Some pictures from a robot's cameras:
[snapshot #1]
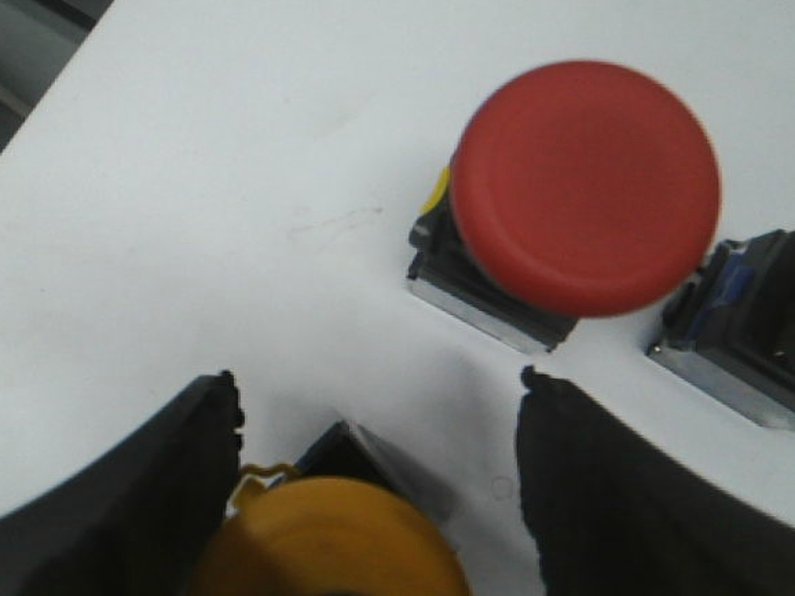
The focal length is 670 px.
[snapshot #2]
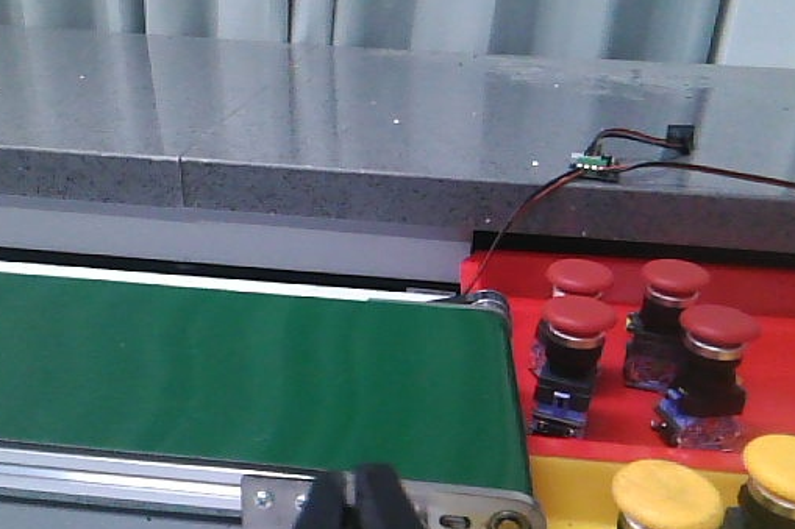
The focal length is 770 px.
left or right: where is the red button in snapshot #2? right
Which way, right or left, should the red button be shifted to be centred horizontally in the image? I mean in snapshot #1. left
